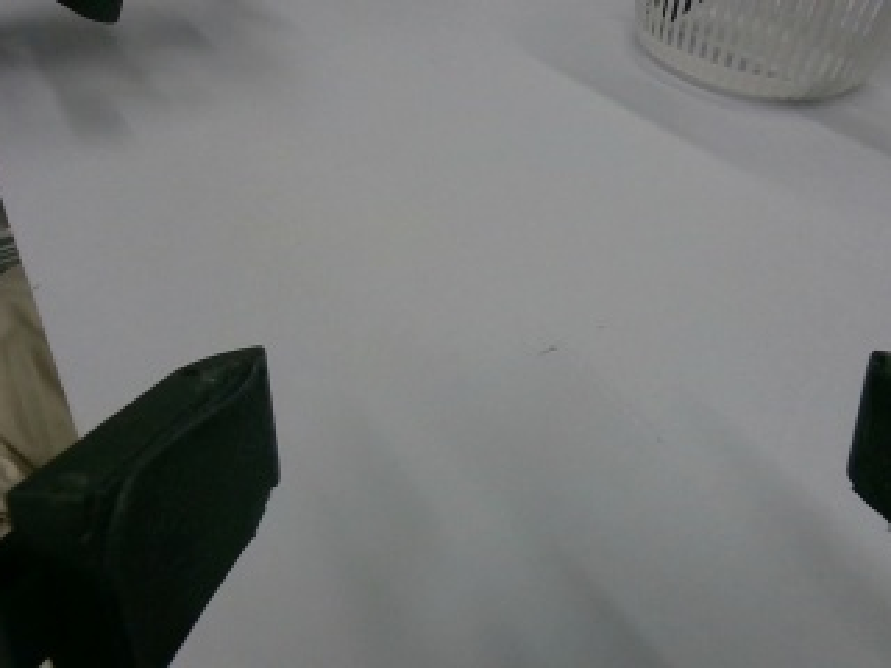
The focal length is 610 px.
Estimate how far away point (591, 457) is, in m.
0.15
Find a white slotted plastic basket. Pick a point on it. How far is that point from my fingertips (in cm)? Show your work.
Where the fingertips would meet: at (559, 368), depth ~ 11.2 cm
White slotted plastic basket: at (781, 48), depth ~ 26.9 cm
Forward = object depth - fingertip depth = 26.9 - 11.2 = 15.7 cm
Right of the fingertips ~ 11.2 cm
Down from the fingertips ~ -13.4 cm
Total distance = sqrt(forward**2 + right**2 + down**2) = sqrt(15.7**2 + 11.2**2 + (-13.4)**2) = 23.5 cm
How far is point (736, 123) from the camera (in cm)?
27.3
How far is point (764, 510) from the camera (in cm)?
14.5
